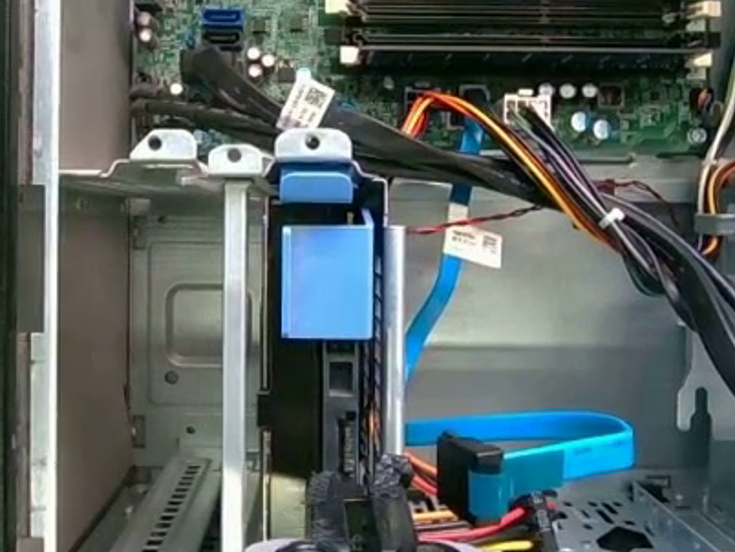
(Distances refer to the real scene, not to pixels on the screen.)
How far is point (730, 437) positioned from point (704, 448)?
2.58 inches

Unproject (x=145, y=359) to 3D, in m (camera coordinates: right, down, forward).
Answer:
(-0.098, 0.036, 0.315)

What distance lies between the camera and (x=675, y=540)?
0.940 feet

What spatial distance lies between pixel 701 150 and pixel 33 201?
27.2 centimetres

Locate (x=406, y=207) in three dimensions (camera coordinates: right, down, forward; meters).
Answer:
(0.016, -0.030, 0.313)

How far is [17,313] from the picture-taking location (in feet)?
0.490

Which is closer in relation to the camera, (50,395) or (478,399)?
(50,395)

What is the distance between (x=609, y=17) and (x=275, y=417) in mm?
225

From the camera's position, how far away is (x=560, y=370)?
13.20 inches

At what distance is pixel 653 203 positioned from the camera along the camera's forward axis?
324mm

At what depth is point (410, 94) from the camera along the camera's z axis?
0.945ft

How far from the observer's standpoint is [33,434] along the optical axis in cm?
15.4

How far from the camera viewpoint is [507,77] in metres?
0.298

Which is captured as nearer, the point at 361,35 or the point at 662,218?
the point at 361,35

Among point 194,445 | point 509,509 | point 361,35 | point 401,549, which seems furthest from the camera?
point 194,445

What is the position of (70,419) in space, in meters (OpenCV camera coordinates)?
(-0.096, 0.046, 0.229)

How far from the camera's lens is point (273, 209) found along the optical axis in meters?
0.166

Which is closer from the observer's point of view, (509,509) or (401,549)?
(401,549)

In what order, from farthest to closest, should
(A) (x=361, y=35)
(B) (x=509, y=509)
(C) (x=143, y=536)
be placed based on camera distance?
(A) (x=361, y=35) > (C) (x=143, y=536) > (B) (x=509, y=509)

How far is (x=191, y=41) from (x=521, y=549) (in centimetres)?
22.8

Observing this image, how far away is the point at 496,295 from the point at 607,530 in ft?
0.340

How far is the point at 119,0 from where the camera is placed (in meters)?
0.272

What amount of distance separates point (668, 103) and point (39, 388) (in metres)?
0.273
